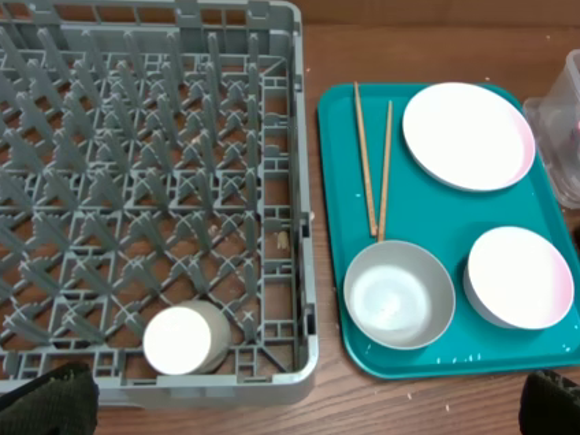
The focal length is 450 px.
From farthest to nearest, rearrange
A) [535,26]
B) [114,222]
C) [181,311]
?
1. [535,26]
2. [114,222]
3. [181,311]

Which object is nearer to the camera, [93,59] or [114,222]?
[114,222]

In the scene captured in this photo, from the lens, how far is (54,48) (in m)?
0.60

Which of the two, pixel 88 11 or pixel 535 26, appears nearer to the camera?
pixel 88 11

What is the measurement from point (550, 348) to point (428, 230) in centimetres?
19.2

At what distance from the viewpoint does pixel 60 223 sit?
1.695 feet

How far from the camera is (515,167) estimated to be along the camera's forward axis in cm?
59.0

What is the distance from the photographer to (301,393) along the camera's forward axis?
1.382ft

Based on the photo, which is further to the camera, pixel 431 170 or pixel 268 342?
pixel 431 170

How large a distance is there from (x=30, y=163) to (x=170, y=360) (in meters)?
0.33

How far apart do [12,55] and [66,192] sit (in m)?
0.22

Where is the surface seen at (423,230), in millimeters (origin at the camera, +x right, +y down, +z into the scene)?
(168, 17, 553)

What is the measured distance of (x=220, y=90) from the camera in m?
0.64

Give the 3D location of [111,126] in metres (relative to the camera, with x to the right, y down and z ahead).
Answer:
(-0.228, -0.116, 0.582)

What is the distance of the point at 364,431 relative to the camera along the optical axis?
0.44m

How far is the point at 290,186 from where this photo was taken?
555 millimetres

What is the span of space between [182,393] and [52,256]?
231mm

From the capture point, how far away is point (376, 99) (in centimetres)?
65.1

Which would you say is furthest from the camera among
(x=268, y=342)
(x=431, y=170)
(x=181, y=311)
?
(x=431, y=170)

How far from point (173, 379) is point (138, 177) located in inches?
10.91

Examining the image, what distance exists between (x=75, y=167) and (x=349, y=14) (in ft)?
1.56

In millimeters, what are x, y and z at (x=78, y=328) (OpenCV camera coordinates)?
(-210, 112, 449)

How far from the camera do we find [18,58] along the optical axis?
596 millimetres
